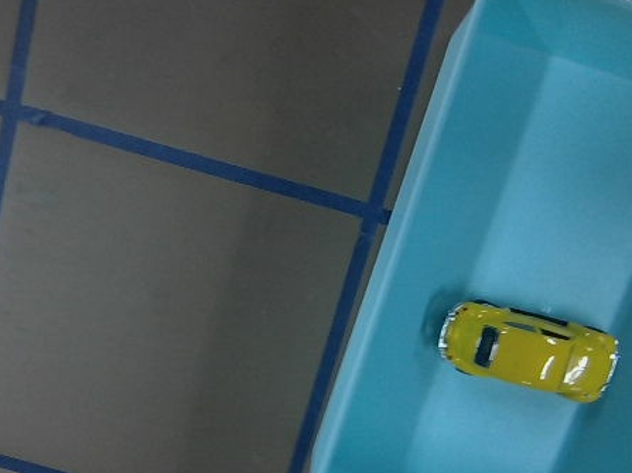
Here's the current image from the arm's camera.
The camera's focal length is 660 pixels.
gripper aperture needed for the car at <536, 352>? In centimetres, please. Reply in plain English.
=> The car at <536, 352> measures 4.8 centimetres across.
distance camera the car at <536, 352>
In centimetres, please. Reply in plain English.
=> The range from the camera to the car at <536, 352> is 40.0 centimetres.
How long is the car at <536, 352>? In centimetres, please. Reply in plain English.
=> In real life, the car at <536, 352> is about 10.8 centimetres long.
